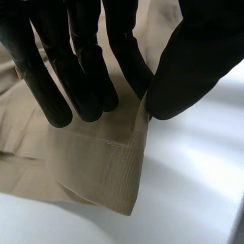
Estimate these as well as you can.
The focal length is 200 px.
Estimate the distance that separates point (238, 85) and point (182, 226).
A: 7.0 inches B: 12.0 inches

A

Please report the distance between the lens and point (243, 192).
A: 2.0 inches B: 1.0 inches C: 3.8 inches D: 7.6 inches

D

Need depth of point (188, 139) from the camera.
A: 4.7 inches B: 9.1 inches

B

